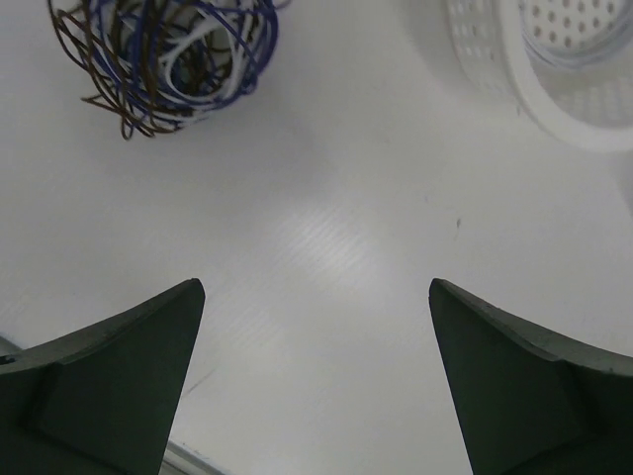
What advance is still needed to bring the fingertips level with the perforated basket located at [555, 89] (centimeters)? 15.3 cm.
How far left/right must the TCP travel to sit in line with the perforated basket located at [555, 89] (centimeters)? 16.4 cm right.
